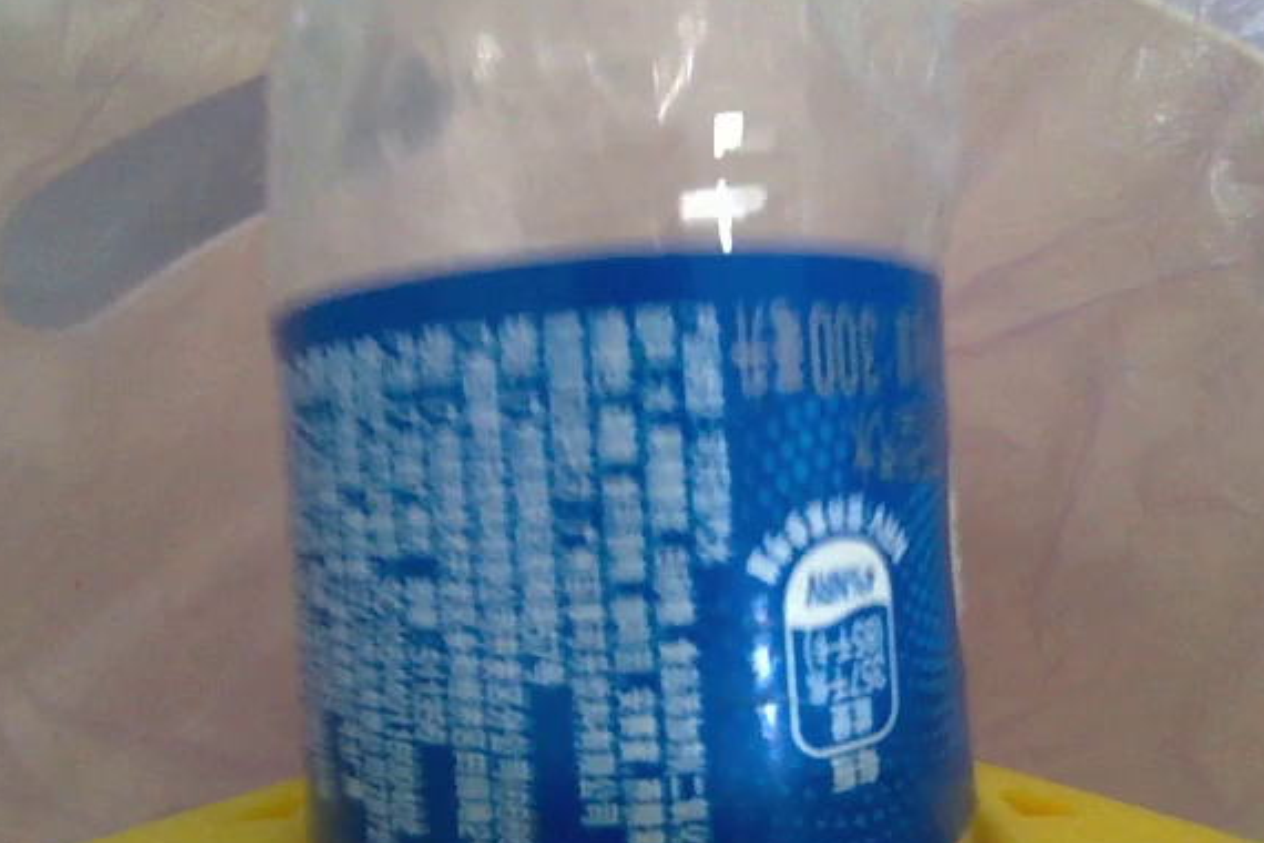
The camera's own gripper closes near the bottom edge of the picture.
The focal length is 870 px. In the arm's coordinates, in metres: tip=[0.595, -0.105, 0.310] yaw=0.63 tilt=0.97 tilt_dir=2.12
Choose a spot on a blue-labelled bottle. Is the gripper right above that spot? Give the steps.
Blue-labelled bottle: pixel (626, 575)
Where the gripper would land: (648, 812)
Offset right in the image ≈ -0.006 m
Offset up in the image ≈ 0.008 m
Image right, in the arm's axes = (cos(yaw), sin(yaw)) = (cos(0.63), sin(0.63)) = (0.808, 0.589)
Image up, in the arm's axes = (-sin(yaw), cos(yaw)) = (-0.589, 0.808)
Move = offset right · image right + offset up · image up = -0.006 · (0.808, 0.589) + 0.008 · (-0.589, 0.808) = (-0.010, 0.003) m
New position = tip + move = (0.595, -0.105) + (-0.010, 0.003) = (0.585, -0.102) m
Length of the move = √((-0.010)² + 0.003²) = 0.010 m
Lined up (within 0.02 m)? 0.010 < 0.02, so yes
